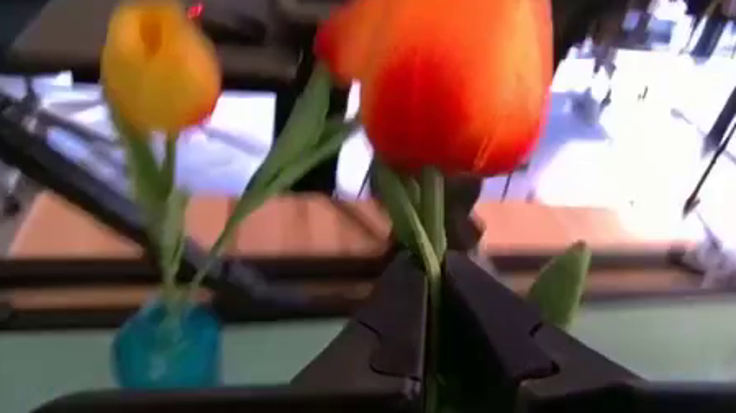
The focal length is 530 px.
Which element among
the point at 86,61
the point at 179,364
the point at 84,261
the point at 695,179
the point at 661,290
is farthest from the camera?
the point at 695,179

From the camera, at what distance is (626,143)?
108.09 inches

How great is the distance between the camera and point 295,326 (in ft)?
1.443

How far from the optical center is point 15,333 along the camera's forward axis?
40.0cm

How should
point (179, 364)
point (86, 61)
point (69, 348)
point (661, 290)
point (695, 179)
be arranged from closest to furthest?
point (179, 364)
point (69, 348)
point (661, 290)
point (86, 61)
point (695, 179)

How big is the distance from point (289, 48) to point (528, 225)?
0.414 metres

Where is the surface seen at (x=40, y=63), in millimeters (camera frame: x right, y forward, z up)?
(-394, 649, 173)

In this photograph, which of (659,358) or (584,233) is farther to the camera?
(584,233)

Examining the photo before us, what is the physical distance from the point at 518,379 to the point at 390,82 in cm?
5.7

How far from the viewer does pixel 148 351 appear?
32.2cm

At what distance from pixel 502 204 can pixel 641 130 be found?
2687 millimetres

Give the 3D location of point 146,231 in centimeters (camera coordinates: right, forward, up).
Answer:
(-14.6, 36.0, -1.6)

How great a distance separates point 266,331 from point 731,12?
250.8 centimetres

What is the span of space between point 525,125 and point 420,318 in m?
0.044

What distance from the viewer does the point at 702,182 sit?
2.549 m

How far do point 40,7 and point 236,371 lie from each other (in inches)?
63.05

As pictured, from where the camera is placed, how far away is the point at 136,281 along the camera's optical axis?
0.447 metres

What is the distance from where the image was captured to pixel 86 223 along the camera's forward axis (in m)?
0.498

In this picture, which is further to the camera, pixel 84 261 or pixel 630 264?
pixel 630 264

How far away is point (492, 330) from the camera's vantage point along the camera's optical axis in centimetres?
7.2

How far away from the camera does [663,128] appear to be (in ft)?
9.701

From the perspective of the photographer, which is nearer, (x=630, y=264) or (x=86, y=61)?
(x=630, y=264)

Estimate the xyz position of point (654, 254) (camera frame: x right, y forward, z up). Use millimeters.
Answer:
(315, 569, -53)
